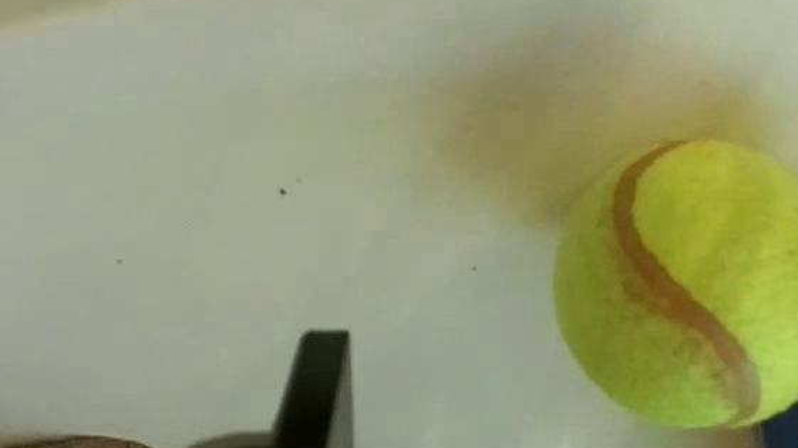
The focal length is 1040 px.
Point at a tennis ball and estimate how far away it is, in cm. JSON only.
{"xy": [703, 285], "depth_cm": 19.9}
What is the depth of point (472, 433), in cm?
34.0
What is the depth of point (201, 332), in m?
0.300
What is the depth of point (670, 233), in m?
0.203
